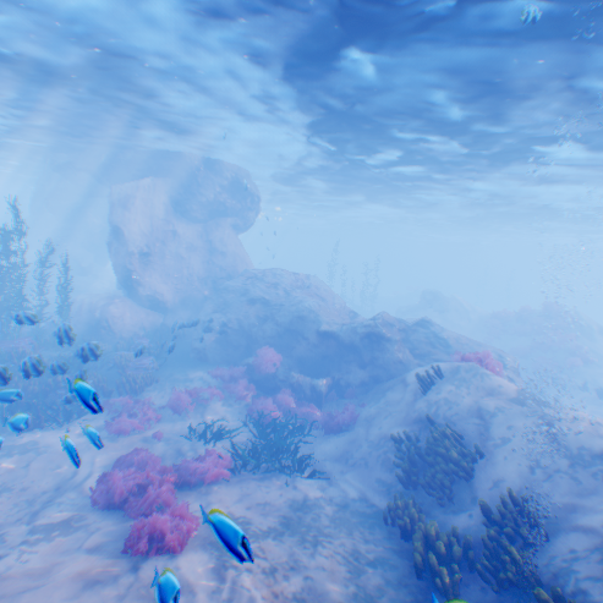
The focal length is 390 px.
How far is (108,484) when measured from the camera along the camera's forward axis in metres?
9.70

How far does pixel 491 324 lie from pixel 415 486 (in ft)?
85.3

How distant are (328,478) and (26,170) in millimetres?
44212

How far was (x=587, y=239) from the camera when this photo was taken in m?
52.4

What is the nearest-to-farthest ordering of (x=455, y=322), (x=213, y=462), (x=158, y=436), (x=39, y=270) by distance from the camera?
(x=213, y=462), (x=158, y=436), (x=455, y=322), (x=39, y=270)

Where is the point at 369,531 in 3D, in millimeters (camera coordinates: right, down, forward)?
(1574, 5147, 9036)

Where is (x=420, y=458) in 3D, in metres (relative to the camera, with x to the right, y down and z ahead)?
(3.37, 4.37, 11.11)

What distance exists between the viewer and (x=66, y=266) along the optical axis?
19.8m

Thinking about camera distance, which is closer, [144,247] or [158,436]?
[158,436]

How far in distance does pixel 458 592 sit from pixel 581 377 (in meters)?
24.1

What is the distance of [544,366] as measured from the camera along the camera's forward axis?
26679mm

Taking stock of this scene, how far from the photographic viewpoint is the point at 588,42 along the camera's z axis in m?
9.54

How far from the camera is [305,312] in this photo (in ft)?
64.8

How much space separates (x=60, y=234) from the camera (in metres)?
35.8

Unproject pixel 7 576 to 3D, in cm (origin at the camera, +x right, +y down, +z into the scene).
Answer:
(-452, 423, 654)

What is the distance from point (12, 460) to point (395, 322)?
15564 mm

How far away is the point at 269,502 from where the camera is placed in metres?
10.3

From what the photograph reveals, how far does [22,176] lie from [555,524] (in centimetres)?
5507

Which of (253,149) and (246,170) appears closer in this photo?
(253,149)

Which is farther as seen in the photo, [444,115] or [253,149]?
[253,149]

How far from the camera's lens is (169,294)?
24.0 m

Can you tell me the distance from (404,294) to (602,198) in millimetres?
26741

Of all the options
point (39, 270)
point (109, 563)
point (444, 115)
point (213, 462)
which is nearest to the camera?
point (109, 563)
